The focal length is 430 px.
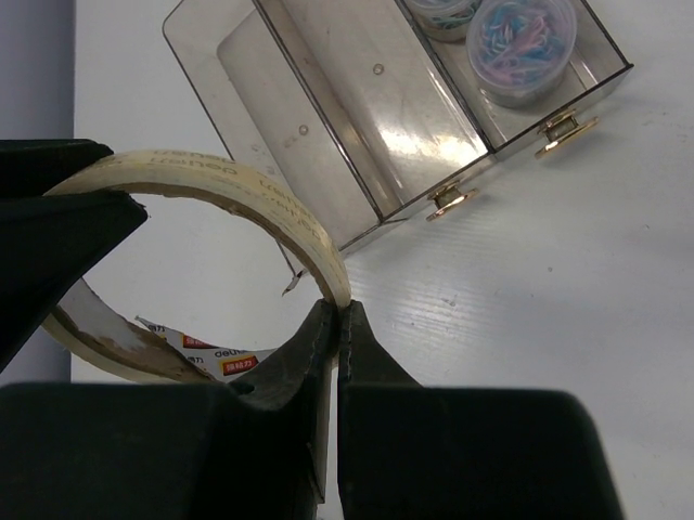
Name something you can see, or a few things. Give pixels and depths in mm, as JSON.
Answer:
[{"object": "roll", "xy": [272, 207], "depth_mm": 116}]

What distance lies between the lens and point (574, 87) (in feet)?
0.880

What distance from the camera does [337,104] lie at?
0.339 metres

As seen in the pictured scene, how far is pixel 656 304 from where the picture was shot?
0.276 metres

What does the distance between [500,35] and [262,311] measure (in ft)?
0.949

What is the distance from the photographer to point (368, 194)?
282mm

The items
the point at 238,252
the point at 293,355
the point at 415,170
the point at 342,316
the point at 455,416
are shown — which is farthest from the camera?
the point at 238,252

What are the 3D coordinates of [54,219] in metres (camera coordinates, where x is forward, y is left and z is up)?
(0.099, 0.071, 0.009)

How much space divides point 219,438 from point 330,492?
4.1cm

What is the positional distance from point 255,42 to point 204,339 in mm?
282

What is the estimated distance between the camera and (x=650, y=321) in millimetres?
279

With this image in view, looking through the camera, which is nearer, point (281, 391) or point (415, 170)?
point (281, 391)

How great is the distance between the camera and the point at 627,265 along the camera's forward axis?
280 millimetres

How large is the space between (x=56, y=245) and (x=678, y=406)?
0.351 meters

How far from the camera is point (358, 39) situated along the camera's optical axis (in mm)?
327

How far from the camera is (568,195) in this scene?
288mm

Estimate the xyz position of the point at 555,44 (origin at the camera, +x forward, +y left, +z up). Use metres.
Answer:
(0.235, -0.112, 0.119)
